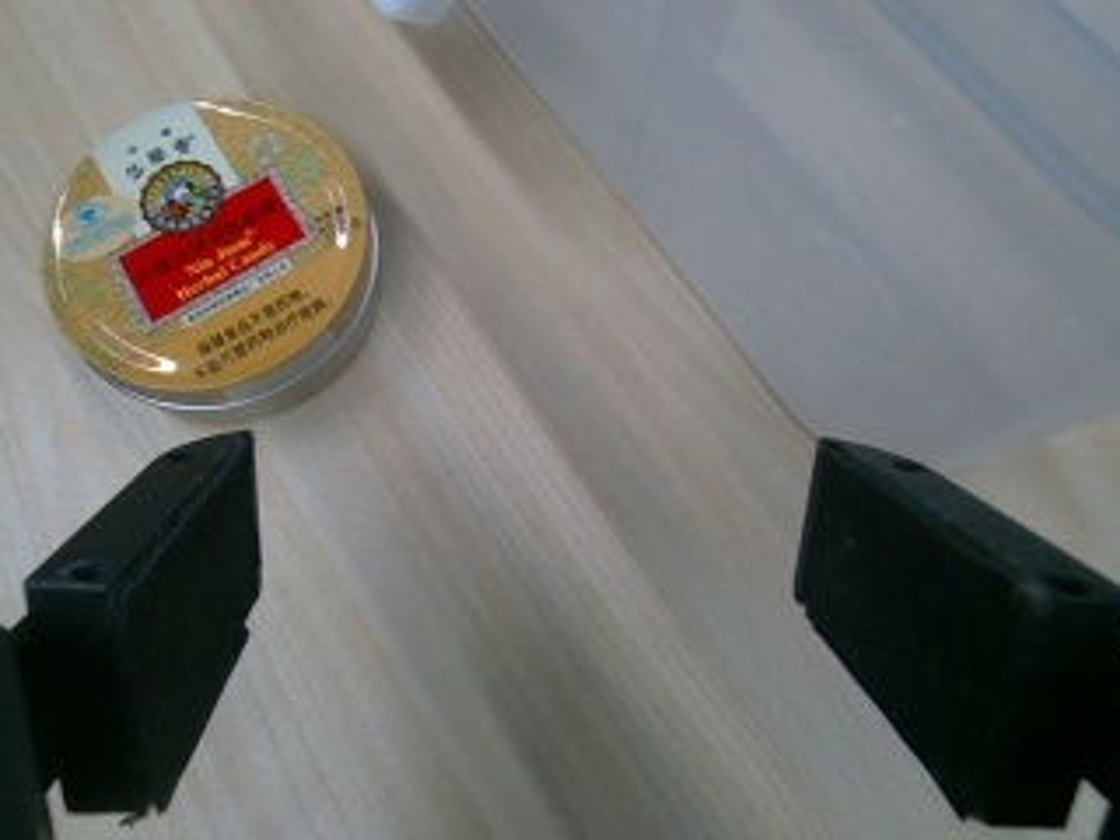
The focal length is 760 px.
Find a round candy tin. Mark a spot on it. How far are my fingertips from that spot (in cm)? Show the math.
Where the fingertips would meet: at (513, 463), depth: about 11.2 cm
Round candy tin: at (211, 253), depth: about 15.8 cm
Forward = object depth - fingertip depth = 15.8 - 11.2 = 4.6 cm
Right of the fingertips: about -5.9 cm
Down from the fingertips: about -4.1 cm
Distance = sqrt(forward^2 + right^2 + down^2) = sqrt(4.6^2 + (-5.9)^2 + (-4.1)^2) = 8.5 cm
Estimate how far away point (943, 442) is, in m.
0.163
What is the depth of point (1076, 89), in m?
0.187
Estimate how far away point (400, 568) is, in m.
0.161
